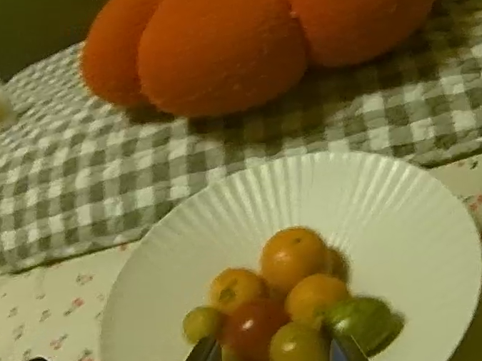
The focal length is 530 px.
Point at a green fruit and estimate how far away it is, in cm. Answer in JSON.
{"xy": [365, 322], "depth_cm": 23.8}
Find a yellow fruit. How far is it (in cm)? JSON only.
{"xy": [238, 287], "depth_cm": 29.1}
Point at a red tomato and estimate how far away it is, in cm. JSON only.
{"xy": [249, 328], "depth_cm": 26.0}
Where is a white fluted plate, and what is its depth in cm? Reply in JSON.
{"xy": [408, 241], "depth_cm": 28.6}
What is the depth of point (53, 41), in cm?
87.1
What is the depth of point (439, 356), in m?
0.210
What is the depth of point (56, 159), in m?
0.456
